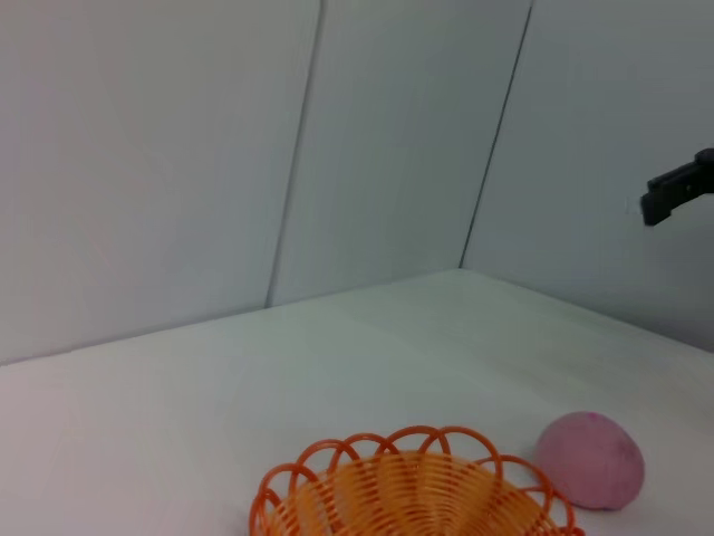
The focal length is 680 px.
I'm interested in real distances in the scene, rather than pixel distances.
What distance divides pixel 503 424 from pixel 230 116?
0.311m

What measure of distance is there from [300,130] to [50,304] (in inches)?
9.97

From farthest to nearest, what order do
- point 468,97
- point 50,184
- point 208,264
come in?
point 468,97 → point 208,264 → point 50,184

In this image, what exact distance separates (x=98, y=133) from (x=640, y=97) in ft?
2.078

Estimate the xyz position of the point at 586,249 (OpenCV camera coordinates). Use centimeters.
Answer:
(29.9, -2.8, 86.5)

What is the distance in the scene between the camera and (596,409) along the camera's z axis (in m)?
0.568

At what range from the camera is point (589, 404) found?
0.573 metres

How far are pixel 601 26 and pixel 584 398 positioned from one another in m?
0.478

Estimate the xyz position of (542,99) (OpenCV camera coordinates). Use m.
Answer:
(0.246, -0.218, 0.871)

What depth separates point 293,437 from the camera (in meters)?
0.429

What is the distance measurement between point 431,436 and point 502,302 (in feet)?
1.519

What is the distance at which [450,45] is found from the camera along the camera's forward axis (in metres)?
0.741

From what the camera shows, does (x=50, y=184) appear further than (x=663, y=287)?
No

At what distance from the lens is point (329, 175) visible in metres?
0.646

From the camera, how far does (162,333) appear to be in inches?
21.10

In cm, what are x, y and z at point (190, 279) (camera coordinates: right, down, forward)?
(-12.9, 0.7, 54.9)

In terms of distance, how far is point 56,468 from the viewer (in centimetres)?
35.5

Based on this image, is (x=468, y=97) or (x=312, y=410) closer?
(x=312, y=410)

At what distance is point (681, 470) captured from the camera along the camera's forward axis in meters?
0.493

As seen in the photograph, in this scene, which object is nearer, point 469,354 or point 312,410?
point 312,410

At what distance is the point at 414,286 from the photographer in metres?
0.812

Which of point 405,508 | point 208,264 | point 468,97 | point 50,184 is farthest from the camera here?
point 468,97

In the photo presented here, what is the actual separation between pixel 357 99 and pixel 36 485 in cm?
43.6
